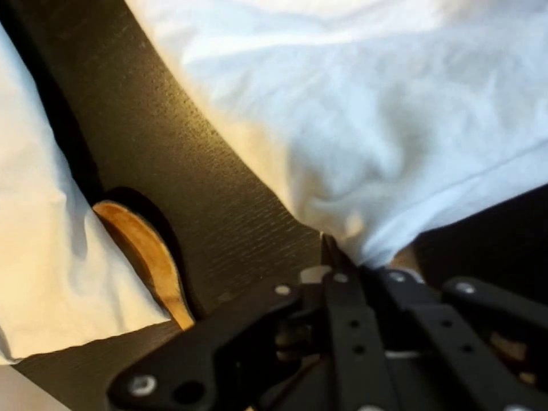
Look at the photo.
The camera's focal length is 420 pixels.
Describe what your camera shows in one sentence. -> A black gripper pinches the corner of a white cloth above a dark wood-grain surface, with a brown spoon and more white fabric to the left.
Distance of the spot at pixel (184,217) from the lens? -> 278 millimetres
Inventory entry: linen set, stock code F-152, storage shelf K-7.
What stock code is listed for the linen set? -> The linen set's stock code is F-152.
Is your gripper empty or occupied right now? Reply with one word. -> Occupied
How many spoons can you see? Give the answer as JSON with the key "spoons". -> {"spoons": 1}
